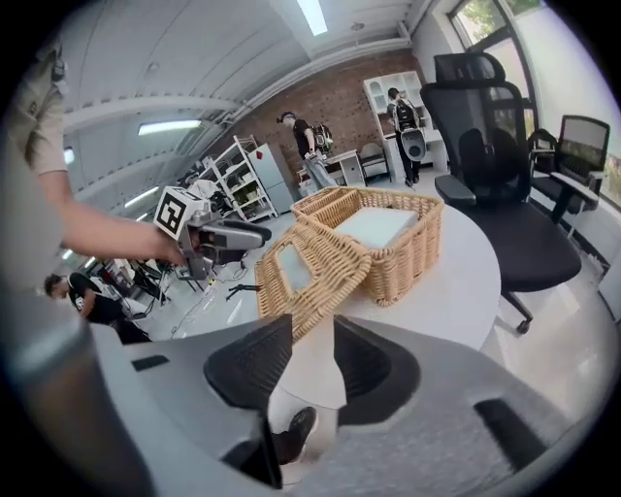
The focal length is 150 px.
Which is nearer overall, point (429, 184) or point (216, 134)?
point (429, 184)

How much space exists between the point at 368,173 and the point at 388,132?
92.2 centimetres

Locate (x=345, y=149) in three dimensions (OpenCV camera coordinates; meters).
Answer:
(0.716, -1.974, 2.688)

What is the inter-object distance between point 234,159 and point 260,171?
1.288 m

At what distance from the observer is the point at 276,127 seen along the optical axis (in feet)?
8.844

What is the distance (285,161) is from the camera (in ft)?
10.056

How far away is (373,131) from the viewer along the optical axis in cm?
231.6

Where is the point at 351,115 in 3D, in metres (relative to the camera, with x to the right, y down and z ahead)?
(0.783, -2.524, 2.238)

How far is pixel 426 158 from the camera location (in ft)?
7.259

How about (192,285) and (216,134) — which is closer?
(192,285)

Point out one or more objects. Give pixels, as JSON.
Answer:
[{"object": "lid", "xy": [309, 275]}]

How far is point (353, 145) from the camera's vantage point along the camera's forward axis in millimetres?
2588

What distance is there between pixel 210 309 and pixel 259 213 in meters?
2.729

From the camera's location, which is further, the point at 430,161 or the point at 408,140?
the point at 430,161

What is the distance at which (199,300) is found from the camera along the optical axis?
1.733 m

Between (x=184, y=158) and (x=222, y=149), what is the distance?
68.00 inches

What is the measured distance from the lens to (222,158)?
114.45 inches

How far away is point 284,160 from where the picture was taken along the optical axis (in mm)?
3014
